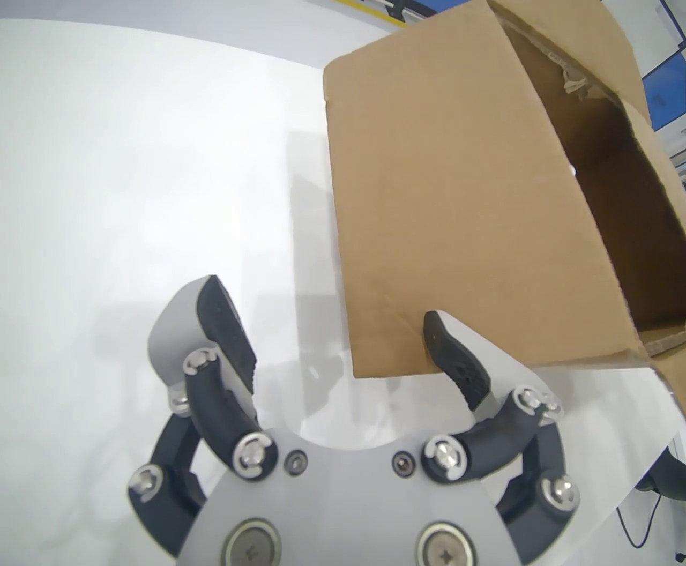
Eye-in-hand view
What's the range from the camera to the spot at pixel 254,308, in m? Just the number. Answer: 0.197
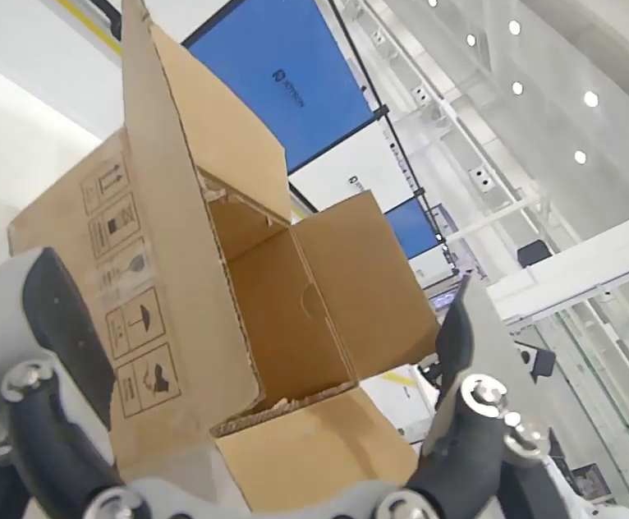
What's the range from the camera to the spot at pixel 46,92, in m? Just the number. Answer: 1.407
